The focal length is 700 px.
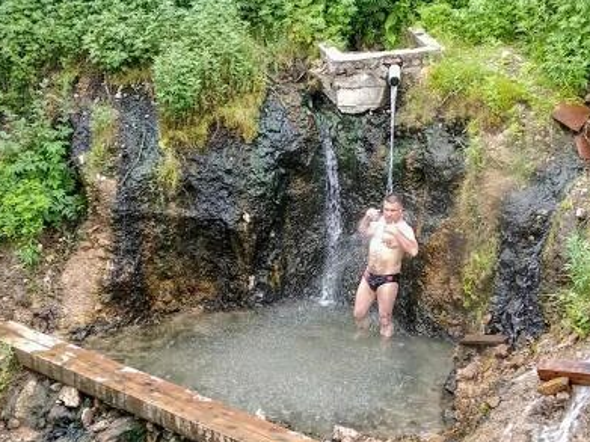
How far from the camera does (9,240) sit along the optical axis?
8.18 metres

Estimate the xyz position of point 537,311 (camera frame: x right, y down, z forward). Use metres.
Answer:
(2.30, 0.86, 6.53)

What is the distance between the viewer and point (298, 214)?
8577 mm

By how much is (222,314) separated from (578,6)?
5.32m

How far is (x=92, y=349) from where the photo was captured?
7.75 metres

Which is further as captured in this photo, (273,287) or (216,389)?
(273,287)

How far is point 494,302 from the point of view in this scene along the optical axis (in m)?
7.04

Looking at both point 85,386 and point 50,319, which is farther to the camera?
point 50,319

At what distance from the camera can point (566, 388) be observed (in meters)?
5.08

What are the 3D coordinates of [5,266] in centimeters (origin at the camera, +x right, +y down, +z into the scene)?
(-329, 52, 808)

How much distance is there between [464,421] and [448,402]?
72 centimetres

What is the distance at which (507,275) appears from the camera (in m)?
6.99

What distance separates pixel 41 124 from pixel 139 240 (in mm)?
1821

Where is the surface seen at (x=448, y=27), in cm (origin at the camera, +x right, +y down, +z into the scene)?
(189, -237, 861)

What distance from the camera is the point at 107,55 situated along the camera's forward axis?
834 centimetres

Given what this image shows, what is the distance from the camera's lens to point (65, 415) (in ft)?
22.0

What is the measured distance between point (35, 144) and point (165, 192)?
5.48ft

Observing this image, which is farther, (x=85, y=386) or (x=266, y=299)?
(x=266, y=299)

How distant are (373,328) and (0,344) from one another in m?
3.96

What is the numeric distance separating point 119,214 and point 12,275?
4.47ft

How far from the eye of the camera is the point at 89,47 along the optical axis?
840 centimetres
